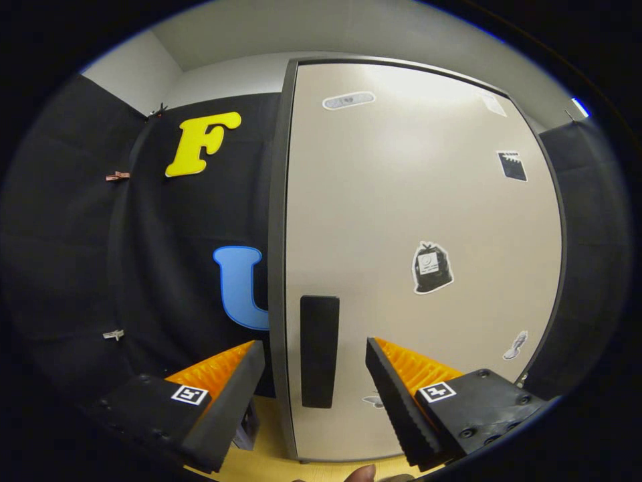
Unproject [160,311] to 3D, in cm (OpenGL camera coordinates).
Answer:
(-61.3, -30.1, -63.0)

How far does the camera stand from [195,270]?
67.2 centimetres

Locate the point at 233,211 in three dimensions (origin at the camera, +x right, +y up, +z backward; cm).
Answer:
(-29.4, 11.4, -69.0)

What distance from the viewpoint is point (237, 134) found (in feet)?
2.291

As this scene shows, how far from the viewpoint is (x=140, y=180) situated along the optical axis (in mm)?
658

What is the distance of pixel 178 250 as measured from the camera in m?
0.669

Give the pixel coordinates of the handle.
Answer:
(319, 351)

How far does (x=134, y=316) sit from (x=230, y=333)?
0.437 meters

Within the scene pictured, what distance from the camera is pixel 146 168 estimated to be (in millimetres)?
669

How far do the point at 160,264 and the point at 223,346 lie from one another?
42.0cm

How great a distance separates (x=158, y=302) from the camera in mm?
631

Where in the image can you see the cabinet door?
(418,220)

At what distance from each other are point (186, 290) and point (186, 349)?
0.291m

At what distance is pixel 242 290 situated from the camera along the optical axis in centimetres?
67.4

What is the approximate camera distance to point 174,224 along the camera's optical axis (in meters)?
0.672

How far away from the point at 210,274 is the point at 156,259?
23.8cm
